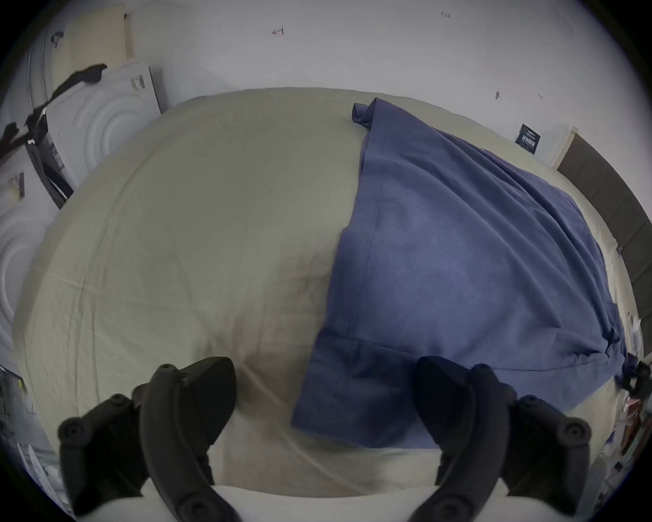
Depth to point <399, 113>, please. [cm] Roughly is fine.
Close to 21 centimeters.
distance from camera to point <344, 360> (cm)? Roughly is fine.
It's 10 centimeters away.
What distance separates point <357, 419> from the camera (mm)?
Around 82 millimeters.
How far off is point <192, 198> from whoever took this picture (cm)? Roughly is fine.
The depth is 16 centimeters.
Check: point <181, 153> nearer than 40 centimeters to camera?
Yep.
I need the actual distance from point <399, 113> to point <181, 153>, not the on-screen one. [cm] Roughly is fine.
About 32 centimeters apart.
